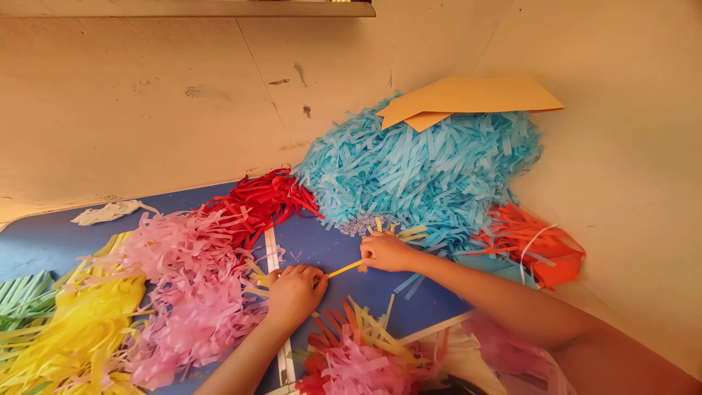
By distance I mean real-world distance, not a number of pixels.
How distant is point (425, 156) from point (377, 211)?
200mm

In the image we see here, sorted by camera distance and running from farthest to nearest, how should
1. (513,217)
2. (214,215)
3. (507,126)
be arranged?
1. (513,217)
2. (214,215)
3. (507,126)

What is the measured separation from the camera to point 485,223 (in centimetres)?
37.3

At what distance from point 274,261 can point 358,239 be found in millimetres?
194

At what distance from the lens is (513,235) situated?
0.38 metres

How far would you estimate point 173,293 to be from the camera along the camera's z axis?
0.32 metres

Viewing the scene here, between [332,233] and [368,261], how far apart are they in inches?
4.77

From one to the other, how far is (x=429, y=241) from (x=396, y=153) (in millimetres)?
271

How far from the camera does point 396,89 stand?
42.3 cm

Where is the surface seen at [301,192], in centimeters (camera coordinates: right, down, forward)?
(-14.5, -1.6, 46.3)

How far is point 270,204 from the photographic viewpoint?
447mm

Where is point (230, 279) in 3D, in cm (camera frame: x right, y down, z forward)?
(-24.3, 21.2, 33.7)

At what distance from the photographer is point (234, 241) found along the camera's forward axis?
39.1 cm

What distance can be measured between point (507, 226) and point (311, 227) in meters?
0.46

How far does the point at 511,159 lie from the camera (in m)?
0.36

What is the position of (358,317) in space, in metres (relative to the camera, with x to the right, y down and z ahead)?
(0.005, 0.276, 0.299)

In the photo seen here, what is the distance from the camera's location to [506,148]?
0.31 meters

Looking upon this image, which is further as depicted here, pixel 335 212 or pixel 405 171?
pixel 335 212

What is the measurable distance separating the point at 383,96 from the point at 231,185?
1.817 ft

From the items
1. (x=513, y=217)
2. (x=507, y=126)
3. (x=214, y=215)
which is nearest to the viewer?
(x=507, y=126)

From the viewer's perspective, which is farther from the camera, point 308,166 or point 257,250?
point 308,166

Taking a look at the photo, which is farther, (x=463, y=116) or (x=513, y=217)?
(x=513, y=217)

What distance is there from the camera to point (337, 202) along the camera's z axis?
0.42 metres
